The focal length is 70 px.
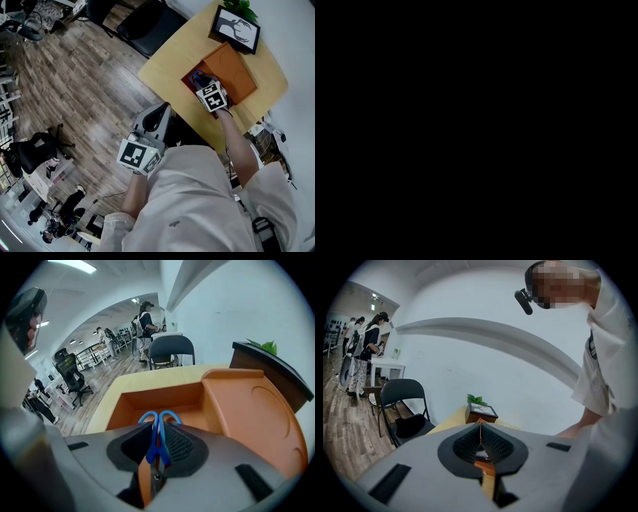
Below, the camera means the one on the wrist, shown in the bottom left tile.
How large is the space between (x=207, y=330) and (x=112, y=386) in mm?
840

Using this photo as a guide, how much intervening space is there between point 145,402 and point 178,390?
0.06m

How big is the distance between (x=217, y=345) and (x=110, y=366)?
3.23 metres

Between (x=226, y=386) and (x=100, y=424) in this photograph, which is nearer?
(x=226, y=386)

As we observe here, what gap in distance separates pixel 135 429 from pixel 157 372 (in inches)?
8.69

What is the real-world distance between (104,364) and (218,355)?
3.67 meters

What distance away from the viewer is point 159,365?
1128mm

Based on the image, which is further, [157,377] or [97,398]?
[97,398]

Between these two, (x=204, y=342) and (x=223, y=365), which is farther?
(x=204, y=342)

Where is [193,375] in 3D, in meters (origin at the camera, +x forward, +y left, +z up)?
(0.227, -0.112, 0.035)

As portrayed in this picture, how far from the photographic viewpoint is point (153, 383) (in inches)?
8.96

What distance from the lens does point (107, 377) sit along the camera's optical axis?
1.90m

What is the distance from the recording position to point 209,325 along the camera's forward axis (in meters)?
0.46

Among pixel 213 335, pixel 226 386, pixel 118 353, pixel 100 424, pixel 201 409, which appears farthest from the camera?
pixel 118 353

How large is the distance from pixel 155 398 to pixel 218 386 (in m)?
0.10

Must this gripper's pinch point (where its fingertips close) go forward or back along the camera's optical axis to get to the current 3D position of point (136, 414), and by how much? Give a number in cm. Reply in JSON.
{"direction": "forward", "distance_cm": 3.8}

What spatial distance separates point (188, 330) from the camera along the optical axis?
0.94m

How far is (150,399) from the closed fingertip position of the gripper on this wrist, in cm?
3.6

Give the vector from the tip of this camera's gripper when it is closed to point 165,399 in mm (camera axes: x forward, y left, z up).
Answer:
(17, -19, 31)

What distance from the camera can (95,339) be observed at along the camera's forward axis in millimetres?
3172

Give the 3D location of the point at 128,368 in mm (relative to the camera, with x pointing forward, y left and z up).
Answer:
(2107, 891, 510)

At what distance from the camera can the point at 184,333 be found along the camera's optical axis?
116.6 centimetres

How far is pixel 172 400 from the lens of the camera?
0.12m

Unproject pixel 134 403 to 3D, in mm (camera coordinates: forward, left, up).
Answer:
(135, 46, -32)

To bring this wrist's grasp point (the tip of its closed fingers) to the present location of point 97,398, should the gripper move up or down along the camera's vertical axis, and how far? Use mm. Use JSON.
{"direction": "down", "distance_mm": 209}

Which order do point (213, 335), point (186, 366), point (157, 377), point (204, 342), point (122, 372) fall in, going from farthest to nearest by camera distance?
point (122, 372) → point (204, 342) → point (213, 335) → point (186, 366) → point (157, 377)

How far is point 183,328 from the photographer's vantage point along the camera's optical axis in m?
1.15
